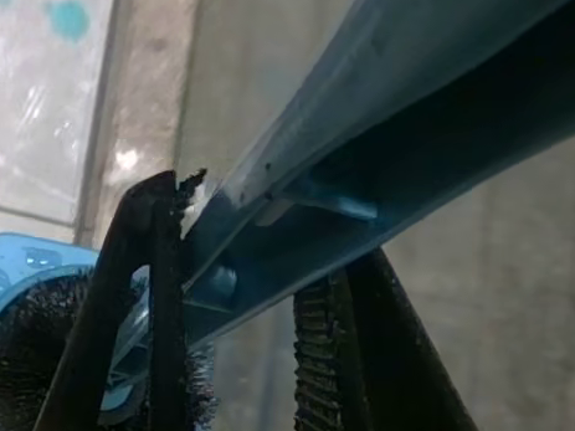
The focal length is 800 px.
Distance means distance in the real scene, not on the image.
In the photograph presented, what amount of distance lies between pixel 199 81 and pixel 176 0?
4.7cm

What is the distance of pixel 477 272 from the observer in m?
0.54

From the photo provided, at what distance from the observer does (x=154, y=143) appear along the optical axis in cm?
43.0

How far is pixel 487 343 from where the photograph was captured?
0.54 meters

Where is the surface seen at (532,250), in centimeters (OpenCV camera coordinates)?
(16.1, 2.4, 56.7)

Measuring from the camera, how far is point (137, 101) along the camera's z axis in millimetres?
428

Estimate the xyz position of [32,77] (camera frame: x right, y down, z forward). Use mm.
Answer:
(-148, -81, 451)

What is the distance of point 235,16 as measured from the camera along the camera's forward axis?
0.47 m

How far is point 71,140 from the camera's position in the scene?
456mm

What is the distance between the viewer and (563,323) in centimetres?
57.0

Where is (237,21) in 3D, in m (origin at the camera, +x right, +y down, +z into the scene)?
(-0.031, -0.114, 0.476)

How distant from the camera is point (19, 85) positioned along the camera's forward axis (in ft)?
1.47

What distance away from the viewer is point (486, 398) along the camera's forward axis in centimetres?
53.1
